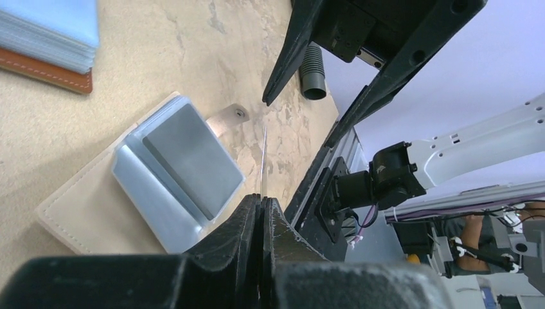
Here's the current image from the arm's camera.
> Please identify which of pixel 138,251 and pixel 417,124 is nearest the camera.
Pixel 138,251, by the look of it.
> Tell me whether pixel 495,242 is closer to the camera than pixel 299,157.
No
> Check whether the distance from the camera to pixel 285,80 is below 4 inches.
No
